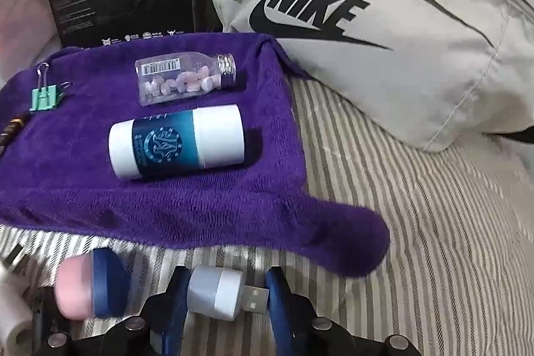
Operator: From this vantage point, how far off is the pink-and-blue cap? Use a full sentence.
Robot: In camera coordinates, the pink-and-blue cap has a depth of 10.5cm.
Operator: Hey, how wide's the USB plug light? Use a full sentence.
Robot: From the image, the width of the USB plug light is estimated at 2.2cm.
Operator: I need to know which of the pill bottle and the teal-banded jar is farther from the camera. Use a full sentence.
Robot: Of the two, the pill bottle and the teal-banded jar, the farther is the pill bottle.
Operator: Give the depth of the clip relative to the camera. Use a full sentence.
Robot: The depth at the clip is 21.1cm.
